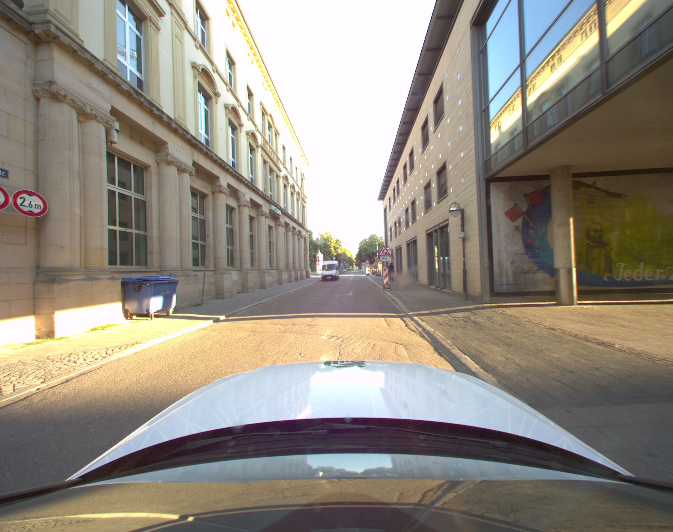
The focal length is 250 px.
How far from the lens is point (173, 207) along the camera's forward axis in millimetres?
9878

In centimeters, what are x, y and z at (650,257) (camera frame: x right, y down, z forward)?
(1008, -24, 819)

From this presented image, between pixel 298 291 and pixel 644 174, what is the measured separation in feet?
56.7

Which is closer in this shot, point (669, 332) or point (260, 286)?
point (669, 332)

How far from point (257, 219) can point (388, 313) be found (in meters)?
14.4

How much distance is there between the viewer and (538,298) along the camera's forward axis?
27.5 feet

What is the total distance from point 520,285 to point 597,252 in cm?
266

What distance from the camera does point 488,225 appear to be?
8.52 meters

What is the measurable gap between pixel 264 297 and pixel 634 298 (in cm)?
1508

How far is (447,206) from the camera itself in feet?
37.7

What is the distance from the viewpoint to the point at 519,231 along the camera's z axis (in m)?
8.43

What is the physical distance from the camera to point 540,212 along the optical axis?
8413 mm

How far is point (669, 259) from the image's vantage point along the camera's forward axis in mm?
8179

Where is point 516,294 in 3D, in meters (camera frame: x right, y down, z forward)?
(5.84, 0.98, 8.39)

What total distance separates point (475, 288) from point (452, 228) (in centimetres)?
306

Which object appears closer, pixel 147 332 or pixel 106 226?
pixel 147 332

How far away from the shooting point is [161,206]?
9.69m

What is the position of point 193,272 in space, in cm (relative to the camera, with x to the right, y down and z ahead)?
(-635, 34, 1079)

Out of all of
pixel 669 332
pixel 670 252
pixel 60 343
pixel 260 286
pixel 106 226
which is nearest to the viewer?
pixel 669 332

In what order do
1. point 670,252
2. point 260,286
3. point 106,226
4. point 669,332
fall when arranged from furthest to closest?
1. point 260,286
2. point 670,252
3. point 106,226
4. point 669,332

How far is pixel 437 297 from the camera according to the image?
1070 cm

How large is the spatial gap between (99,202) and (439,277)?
43.7 feet
